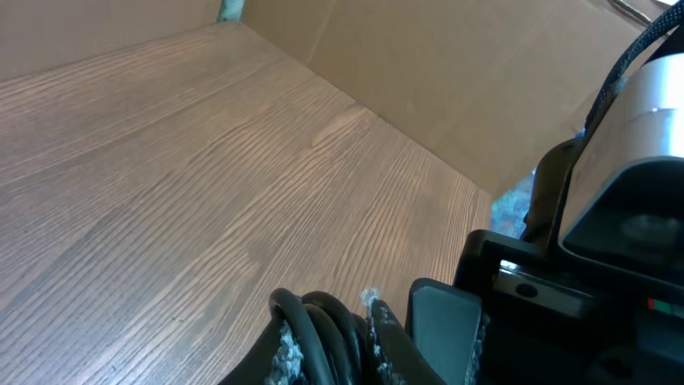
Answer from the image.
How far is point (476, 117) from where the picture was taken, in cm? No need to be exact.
79 cm
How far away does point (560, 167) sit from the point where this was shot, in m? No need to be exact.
0.17 m
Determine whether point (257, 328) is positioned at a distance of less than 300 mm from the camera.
no
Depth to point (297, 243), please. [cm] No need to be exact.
53 cm
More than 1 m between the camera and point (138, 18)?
no
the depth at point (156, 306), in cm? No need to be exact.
39 cm
